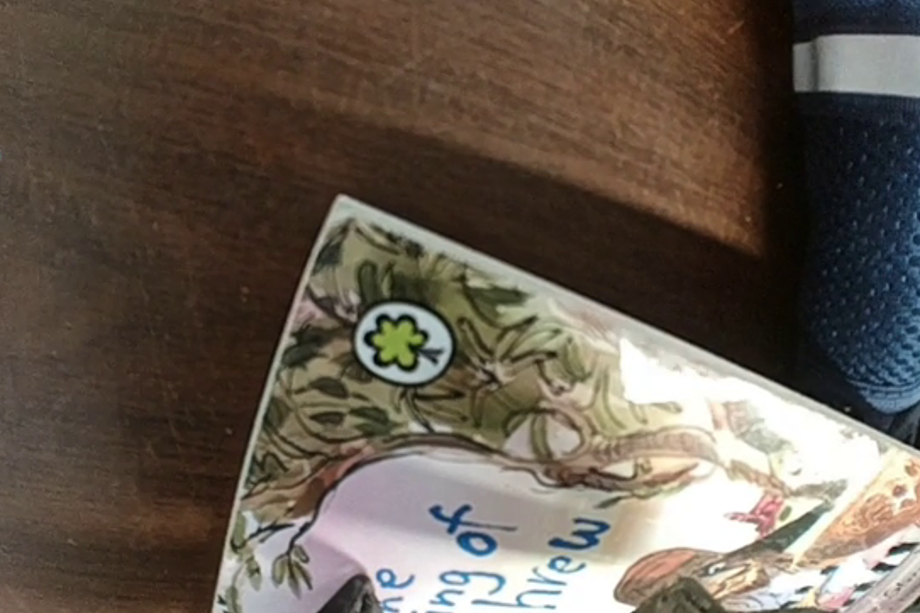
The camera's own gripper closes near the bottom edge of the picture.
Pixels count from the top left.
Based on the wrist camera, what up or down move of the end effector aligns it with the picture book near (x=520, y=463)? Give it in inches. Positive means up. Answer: 1.2
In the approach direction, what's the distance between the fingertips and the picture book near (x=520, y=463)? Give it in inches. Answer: 0.2
